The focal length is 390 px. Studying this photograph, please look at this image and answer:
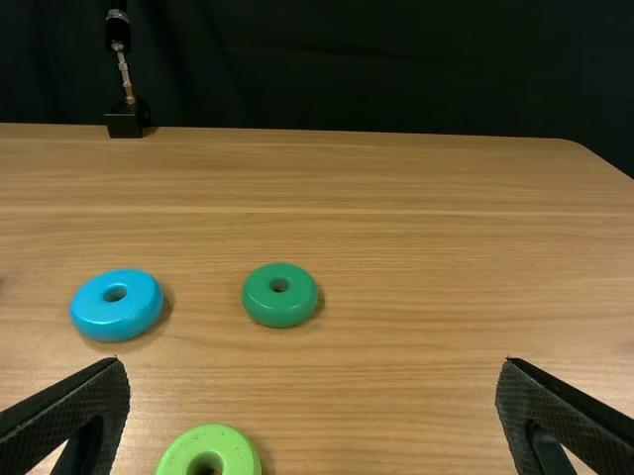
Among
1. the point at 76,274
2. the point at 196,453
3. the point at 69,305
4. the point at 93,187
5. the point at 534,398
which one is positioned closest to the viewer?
the point at 534,398

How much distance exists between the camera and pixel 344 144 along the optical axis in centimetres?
56.2

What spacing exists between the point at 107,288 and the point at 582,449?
0.296 meters

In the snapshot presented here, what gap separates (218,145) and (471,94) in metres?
0.436

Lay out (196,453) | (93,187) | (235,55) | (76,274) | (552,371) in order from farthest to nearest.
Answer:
1. (235,55)
2. (93,187)
3. (76,274)
4. (552,371)
5. (196,453)

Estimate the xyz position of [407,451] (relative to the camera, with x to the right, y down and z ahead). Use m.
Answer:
(0.056, 0.123, 0.220)

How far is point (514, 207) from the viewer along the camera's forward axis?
445 mm

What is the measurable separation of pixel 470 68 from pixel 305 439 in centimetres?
63.2

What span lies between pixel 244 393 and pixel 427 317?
15.2 centimetres

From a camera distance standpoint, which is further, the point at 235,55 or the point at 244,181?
the point at 235,55

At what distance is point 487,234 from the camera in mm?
399

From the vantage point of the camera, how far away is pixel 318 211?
417mm

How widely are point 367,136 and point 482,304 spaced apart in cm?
35.4

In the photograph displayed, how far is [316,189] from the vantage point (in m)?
0.456

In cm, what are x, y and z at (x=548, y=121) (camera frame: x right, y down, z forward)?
(42.1, -21.0, 67.4)

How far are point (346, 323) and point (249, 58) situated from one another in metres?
0.518

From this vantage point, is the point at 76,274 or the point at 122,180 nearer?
the point at 76,274

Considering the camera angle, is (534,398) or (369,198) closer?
(534,398)

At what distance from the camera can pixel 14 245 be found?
13.78 inches

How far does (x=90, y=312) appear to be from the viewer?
0.265m

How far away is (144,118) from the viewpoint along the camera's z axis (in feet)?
1.886

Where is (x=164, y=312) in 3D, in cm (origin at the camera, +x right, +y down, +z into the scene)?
(-11.2, 5.6, 29.5)

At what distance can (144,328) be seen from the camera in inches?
10.72
